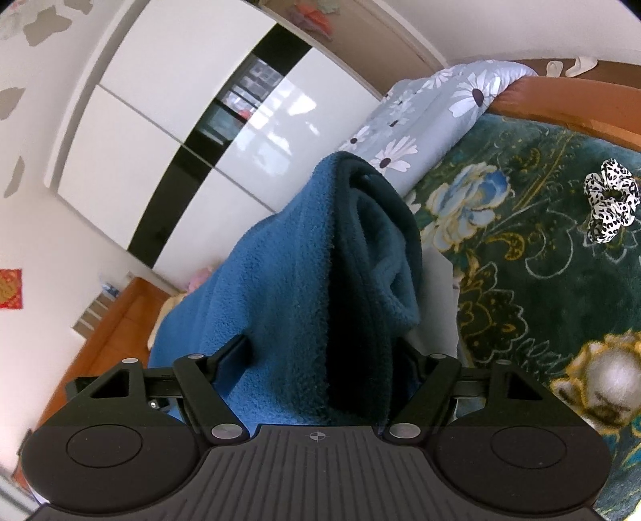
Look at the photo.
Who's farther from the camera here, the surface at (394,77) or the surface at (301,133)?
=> The surface at (394,77).
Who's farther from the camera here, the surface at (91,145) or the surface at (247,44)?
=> The surface at (91,145).
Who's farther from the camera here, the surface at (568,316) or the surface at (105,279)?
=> The surface at (105,279).
